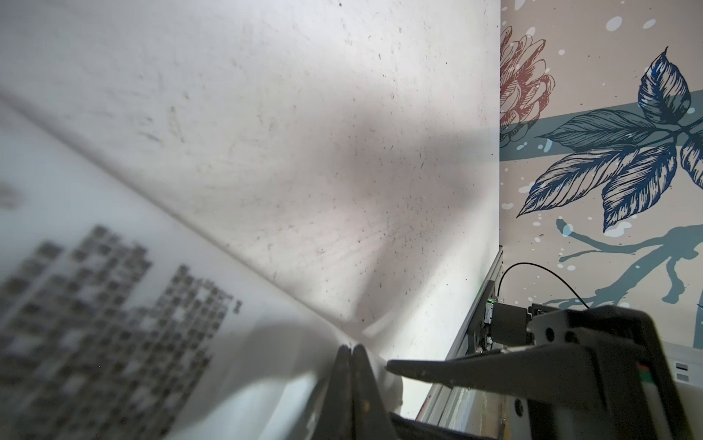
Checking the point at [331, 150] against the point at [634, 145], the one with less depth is the point at [331, 150].
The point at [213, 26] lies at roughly 76 mm from the camera.
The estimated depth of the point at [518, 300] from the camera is 682 mm.
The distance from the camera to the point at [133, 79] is 62 mm.
